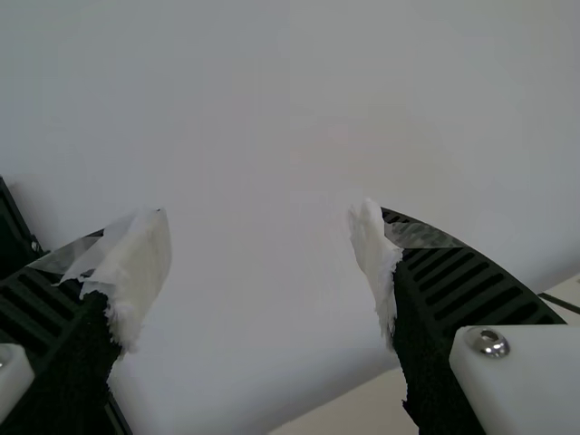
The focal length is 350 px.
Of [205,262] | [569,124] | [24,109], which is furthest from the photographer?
[569,124]

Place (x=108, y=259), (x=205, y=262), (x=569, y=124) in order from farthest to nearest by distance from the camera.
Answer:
1. (x=569, y=124)
2. (x=205, y=262)
3. (x=108, y=259)

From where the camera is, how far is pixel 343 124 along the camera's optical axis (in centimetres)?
52.0

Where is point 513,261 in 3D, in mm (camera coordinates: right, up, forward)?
(431, -96, 676)

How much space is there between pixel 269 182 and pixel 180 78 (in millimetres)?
179

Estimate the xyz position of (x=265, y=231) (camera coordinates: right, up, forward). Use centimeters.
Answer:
(-3.6, -2.9, 52.6)

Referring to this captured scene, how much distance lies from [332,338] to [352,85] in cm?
40.9

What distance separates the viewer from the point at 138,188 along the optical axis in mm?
461

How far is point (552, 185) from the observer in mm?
656

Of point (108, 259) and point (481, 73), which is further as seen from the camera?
point (481, 73)

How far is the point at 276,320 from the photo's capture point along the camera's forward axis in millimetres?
564

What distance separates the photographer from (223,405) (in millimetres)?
561

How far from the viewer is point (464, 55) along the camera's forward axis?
0.55 metres

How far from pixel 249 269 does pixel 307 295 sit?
0.357 ft

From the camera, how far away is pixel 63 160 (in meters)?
0.43

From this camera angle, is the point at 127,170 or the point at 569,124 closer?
the point at 127,170

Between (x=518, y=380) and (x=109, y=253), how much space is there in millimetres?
98

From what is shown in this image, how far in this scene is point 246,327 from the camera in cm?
55.1

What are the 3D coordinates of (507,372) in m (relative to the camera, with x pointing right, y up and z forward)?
(0.038, -0.028, 0.062)

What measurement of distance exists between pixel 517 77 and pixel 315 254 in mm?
449

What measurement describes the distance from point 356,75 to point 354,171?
140mm

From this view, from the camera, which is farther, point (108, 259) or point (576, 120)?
point (576, 120)

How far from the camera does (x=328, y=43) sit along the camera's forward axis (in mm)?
486
